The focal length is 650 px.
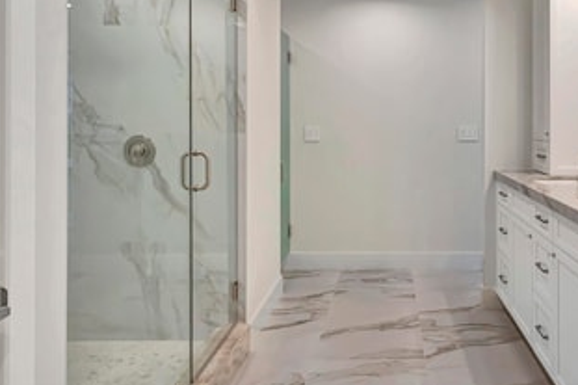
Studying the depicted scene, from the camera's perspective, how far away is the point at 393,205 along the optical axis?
5.30 meters

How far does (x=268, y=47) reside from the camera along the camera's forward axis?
161 inches

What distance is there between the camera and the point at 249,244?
3.64 meters

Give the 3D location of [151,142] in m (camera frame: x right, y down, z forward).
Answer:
(-0.48, -0.18, 2.39)

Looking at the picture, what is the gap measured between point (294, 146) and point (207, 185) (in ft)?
8.11

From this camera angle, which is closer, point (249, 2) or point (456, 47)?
point (249, 2)

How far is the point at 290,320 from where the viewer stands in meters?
4.07

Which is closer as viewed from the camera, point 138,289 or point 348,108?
point 138,289

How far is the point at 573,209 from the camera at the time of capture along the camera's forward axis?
2.22m

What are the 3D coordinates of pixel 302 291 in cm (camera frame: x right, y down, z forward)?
(11, 70, 476)

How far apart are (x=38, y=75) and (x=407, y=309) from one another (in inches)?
125

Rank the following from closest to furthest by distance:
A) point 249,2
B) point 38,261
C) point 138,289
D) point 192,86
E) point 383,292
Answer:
1. point 38,261
2. point 138,289
3. point 192,86
4. point 249,2
5. point 383,292

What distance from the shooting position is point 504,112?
403 centimetres

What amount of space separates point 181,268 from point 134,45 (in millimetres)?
925

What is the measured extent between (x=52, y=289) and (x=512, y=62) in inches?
130

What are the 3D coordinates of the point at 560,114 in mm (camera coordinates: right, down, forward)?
(1562, -446, 3514)

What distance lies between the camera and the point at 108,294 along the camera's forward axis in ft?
6.98

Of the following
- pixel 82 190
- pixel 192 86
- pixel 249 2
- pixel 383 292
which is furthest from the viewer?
pixel 383 292

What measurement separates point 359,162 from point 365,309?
1.48 metres

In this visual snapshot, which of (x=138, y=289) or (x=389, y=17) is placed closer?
(x=138, y=289)

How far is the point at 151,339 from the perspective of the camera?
243cm

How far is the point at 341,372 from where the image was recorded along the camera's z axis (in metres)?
3.19

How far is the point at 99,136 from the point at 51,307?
636 mm
